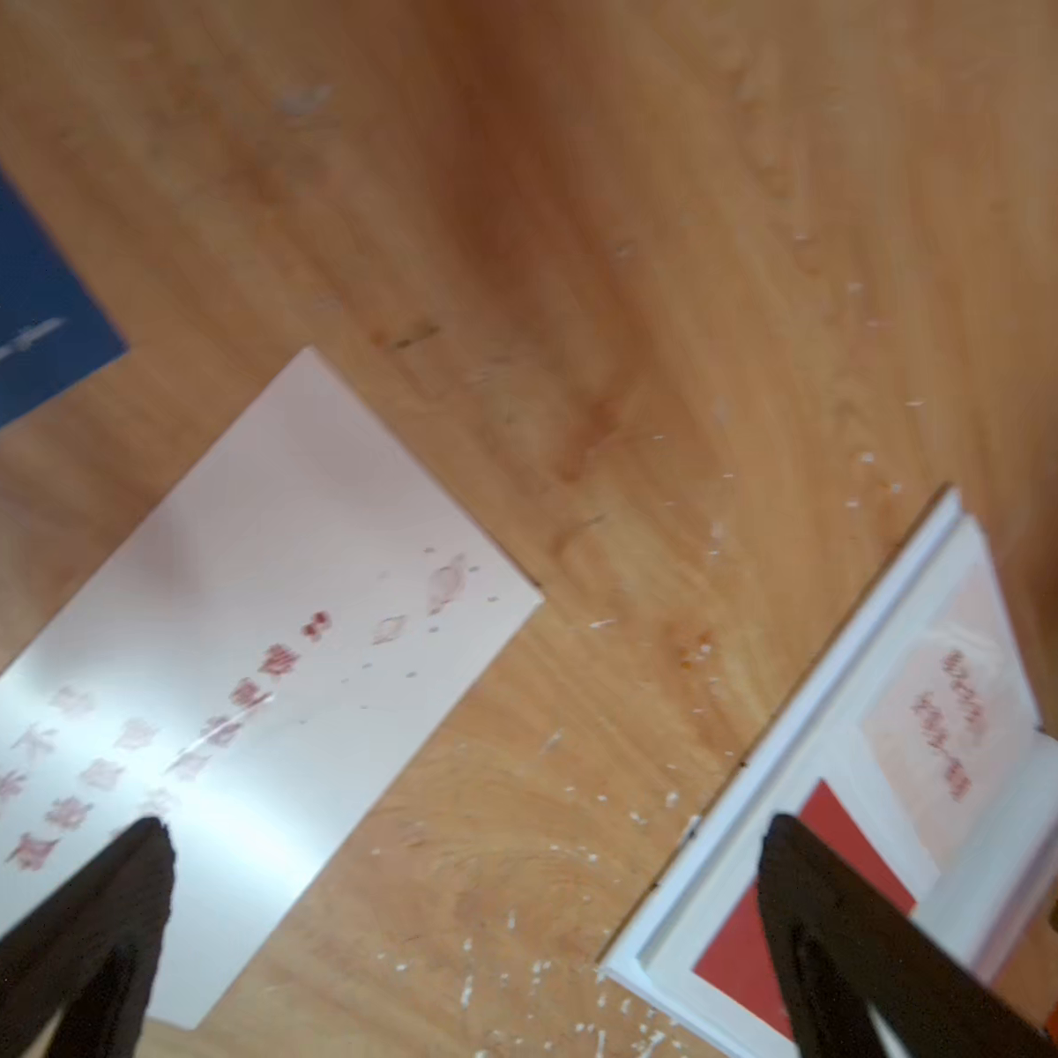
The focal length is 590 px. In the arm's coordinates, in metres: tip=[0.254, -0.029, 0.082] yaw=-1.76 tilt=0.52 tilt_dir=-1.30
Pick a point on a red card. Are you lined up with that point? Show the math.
Red card: at (733, 967)
Going straight down, the gripper lands at: (344, 663)
Offset right in the image: about 0.161 m
Offset up in the image: about -0.171 m
Image right, in the arm's axes = (cos(yaw), sin(yaw)) = (cos(-1.76), sin(-1.76)) = (-0.188, -0.982)
Image up, in the arm's axes = (-sin(yaw), cos(yaw)) = (0.982, -0.188)
Move = offset right * image right + offset up * image up = 0.161 * (-0.188, -0.982) + (-0.171) * (0.982, -0.188) = (-0.198, -0.126) m
Goal = tip + move = (0.254, -0.029) + (-0.198, -0.126) = (0.056, -0.155) m
Distance to move = sqrt((-0.198)^2 + (-0.126)^2) = 0.235 m
Lined up (within 0.02 m)? 0.235 >= 0.02, so no
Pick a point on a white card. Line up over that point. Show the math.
White card: at (234, 689)
Going straight down, the gripper lands at: (344, 663)
Offset right in the image: about -0.027 m
Offset up in the image: about 0.000 m
Image right, in the arm's axes = (cos(yaw), sin(yaw)) = (cos(-1.76), sin(-1.76)) = (-0.188, -0.982)
Image up, in the arm's axes = (-sin(yaw), cos(yaw)) = (0.982, -0.188)
Move = offset right * image right + offset up * image up = -0.027 * (-0.188, -0.982) + 0.000 * (0.982, -0.188) = (0.005, 0.027) m
Goal = tip + move = (0.254, -0.029) + (0.005, 0.027) = (0.259, -0.002) m
Distance to move = sqrt(0.005^2 + 0.027^2) = 0.027 m
Lined up before the move (within 0.02 m)? 0.027 >= 0.02, so no
